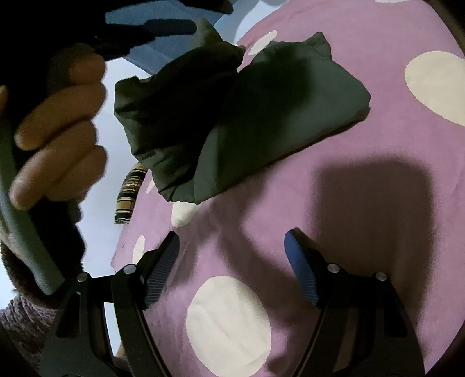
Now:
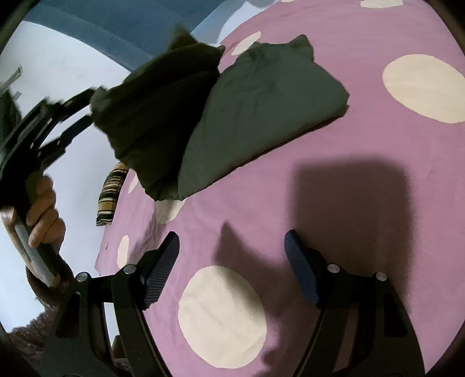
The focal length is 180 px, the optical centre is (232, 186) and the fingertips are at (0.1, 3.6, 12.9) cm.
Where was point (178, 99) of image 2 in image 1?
[197, 98]
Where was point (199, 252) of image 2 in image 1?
[210, 259]
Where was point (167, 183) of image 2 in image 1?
[182, 185]
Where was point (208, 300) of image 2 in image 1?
[216, 310]
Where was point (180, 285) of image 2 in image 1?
[191, 291]
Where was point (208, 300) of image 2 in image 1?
[216, 309]
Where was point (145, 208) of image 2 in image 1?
[162, 209]
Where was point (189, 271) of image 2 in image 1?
[199, 278]
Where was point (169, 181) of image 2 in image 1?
[184, 182]
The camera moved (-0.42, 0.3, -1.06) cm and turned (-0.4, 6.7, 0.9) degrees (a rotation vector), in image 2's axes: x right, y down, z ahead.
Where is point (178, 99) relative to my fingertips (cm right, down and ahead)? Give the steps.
Match in image 1: (197, 98)
Lens distortion: too large to triangulate
Estimated depth ~ 19.2 cm
Right of the camera ~ -6.6 cm
Down from the camera ~ -10.7 cm
Offset = (right, down, depth) - fingertips = (-6.6, -10.7, 19.2) - (0.1, 3.6, 12.9) = (-6.7, -14.3, 6.3) cm
Between the fingers? no
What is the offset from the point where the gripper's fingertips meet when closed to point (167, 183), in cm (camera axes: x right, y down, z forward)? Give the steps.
Match in image 1: (182, 185)
Lens distortion: small
With the camera's turn undone = (182, 185) rotated by (0.4, -6.7, -0.9) degrees = (158, 185)
Disparity in x = 158 - 167 = -9 px, too small to triangulate
Estimated depth ~ 23.9 cm
Right of the camera ~ -9.1 cm
Down from the camera ~ -0.4 cm
Offset = (right, down, depth) - fingertips = (-9.1, -0.4, 23.9) - (0.1, 3.6, 12.9) = (-9.2, -4.0, 11.0) cm
Between the fingers? no
